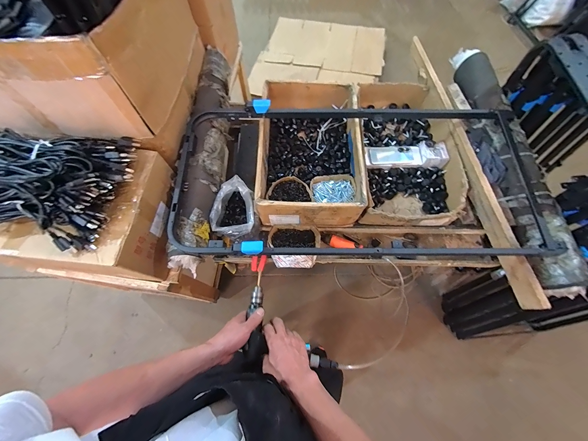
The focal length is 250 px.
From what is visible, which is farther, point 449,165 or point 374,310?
point 374,310

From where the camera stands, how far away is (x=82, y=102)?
0.606 metres

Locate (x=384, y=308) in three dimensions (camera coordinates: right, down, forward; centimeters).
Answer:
(52.9, 52.0, 145.2)

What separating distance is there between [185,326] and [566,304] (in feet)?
5.588

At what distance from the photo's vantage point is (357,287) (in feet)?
5.026

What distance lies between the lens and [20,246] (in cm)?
63.5

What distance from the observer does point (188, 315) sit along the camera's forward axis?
1.429 metres

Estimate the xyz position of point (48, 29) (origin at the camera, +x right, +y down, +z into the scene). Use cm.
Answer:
(-49.0, -38.0, 49.3)

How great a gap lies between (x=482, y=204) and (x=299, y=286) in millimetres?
1019

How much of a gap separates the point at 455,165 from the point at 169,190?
1.005 m

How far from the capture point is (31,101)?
60.8cm

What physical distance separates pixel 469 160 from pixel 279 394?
0.902 metres

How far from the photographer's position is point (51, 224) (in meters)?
0.590

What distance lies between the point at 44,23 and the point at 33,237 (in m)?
0.496

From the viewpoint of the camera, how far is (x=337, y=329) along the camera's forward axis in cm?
138.0

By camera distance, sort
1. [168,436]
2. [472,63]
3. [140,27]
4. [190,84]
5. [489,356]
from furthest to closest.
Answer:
1. [489,356]
2. [472,63]
3. [190,84]
4. [140,27]
5. [168,436]

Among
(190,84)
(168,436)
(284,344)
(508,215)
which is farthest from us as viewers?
(190,84)

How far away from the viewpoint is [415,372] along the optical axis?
1425 millimetres

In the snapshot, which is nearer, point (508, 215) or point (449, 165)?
point (508, 215)

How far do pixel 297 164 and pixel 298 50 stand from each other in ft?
5.347

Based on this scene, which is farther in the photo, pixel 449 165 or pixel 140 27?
pixel 449 165

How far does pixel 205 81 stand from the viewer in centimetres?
93.3

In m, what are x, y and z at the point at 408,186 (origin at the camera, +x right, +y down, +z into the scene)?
(0.438, -0.131, 0.943)
